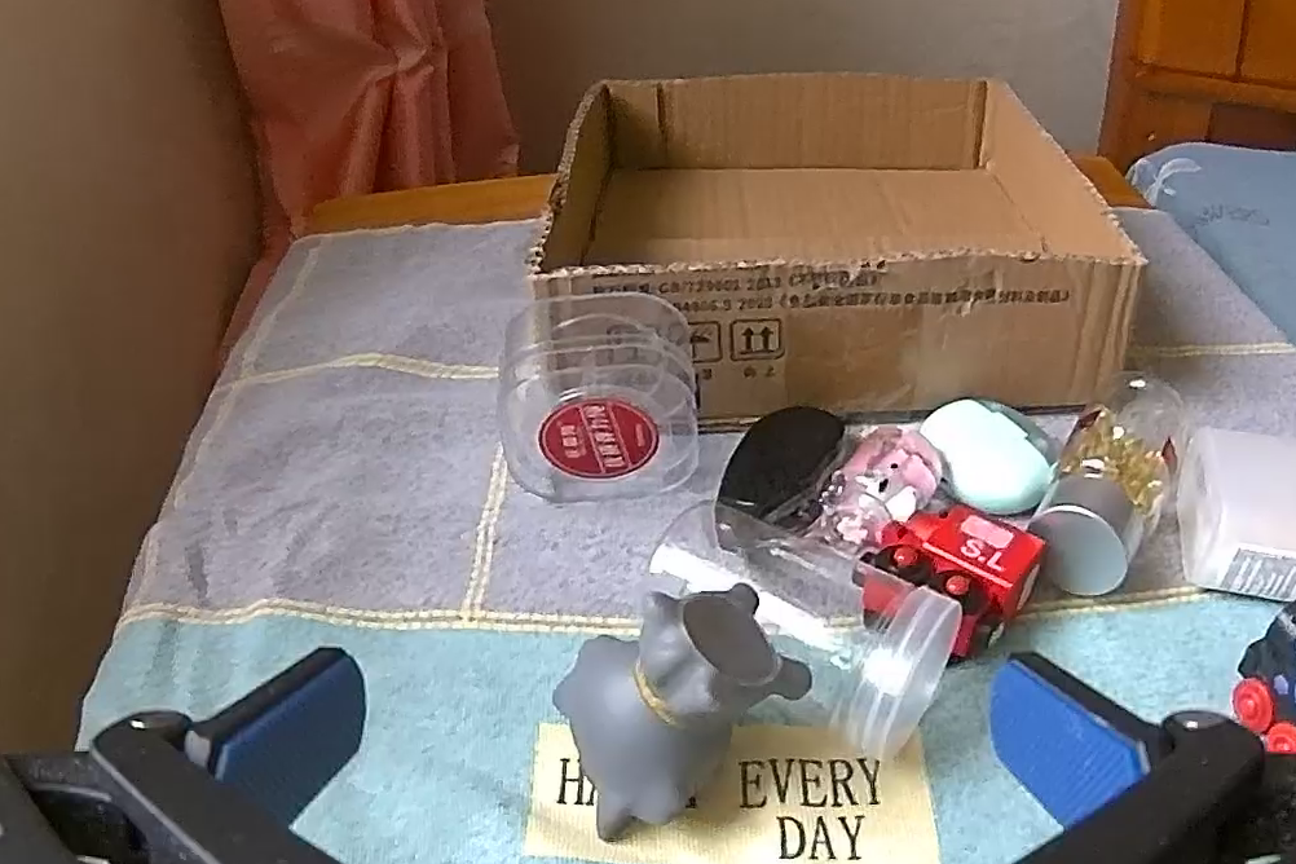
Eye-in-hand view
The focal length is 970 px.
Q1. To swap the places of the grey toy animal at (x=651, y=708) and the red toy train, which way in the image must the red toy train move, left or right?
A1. Left.

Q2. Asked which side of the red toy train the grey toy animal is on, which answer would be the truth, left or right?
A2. Left.

